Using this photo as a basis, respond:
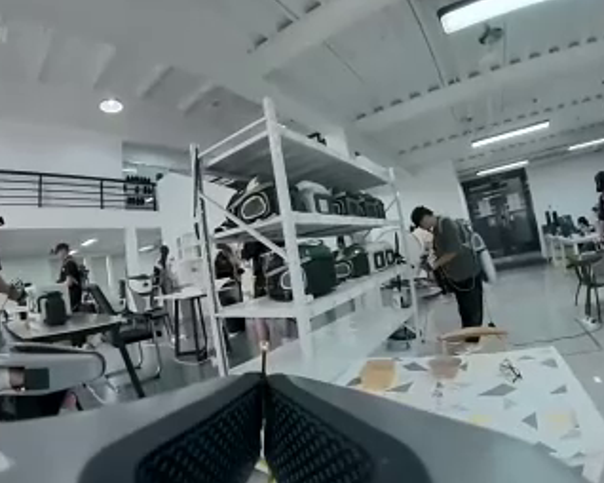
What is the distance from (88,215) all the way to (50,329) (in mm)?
5699

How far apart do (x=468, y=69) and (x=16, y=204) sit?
26.309ft

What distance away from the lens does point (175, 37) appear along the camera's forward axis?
1512 millimetres

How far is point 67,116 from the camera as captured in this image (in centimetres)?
470.8

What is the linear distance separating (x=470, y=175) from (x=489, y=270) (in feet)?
10.112

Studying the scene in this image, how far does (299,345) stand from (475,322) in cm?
216.4

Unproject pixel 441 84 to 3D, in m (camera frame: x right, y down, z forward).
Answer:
(1.628, -1.770, 2.902)

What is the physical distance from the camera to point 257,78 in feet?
6.760

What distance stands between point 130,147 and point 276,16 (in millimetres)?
6196

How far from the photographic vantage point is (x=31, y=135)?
14.404ft

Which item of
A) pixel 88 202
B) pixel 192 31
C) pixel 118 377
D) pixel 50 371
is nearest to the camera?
pixel 50 371

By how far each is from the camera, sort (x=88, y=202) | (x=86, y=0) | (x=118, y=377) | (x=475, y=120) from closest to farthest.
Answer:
(x=86, y=0), (x=118, y=377), (x=475, y=120), (x=88, y=202)

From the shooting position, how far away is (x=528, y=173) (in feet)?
14.731

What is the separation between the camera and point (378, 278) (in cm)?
194.9

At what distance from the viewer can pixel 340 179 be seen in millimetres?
2360

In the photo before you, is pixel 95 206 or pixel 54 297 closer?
pixel 54 297

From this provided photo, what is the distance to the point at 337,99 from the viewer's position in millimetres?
3006

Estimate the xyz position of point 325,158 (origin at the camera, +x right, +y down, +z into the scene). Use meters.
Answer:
(0.153, -0.515, 1.748)

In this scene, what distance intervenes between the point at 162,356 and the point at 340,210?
2.719m

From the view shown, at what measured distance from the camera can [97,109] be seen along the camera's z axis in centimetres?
508.9

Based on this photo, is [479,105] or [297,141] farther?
[479,105]

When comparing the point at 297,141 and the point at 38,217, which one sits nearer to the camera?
the point at 297,141

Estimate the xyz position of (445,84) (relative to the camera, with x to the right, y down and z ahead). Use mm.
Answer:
(1672, -1770, 2895)
